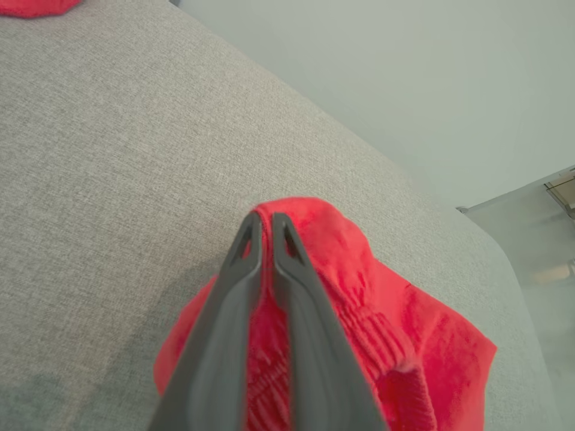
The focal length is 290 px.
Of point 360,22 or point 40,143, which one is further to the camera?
point 360,22

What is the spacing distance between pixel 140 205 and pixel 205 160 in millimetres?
57

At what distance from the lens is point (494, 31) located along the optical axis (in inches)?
19.89

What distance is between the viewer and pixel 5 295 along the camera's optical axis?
107 millimetres

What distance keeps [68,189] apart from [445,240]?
0.404 metres

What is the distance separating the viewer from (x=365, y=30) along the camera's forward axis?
0.527 meters

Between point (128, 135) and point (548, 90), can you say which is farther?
point (548, 90)

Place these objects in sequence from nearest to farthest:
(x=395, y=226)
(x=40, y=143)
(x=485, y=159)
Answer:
(x=40, y=143) → (x=395, y=226) → (x=485, y=159)

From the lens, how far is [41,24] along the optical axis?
159mm

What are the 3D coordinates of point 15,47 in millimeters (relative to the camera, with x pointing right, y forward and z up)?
(-156, 144, 97)

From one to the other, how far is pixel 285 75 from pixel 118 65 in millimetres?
480

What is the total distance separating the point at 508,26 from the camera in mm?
496

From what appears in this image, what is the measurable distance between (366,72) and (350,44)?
0.068 m

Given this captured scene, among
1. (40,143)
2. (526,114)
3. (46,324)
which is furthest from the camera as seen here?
(526,114)

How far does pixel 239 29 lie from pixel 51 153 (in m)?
0.524

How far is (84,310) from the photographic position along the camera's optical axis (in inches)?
4.80

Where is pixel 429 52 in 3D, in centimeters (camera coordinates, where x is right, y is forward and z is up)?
(26.1, 54.6, 29.9)

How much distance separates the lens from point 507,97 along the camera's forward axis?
23.61 inches

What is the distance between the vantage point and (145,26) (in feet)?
0.718

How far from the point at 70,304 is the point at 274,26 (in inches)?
22.73

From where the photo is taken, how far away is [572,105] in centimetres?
59.4

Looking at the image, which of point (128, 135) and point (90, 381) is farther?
point (128, 135)

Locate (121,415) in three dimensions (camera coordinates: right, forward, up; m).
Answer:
(-0.071, 0.119, -0.087)
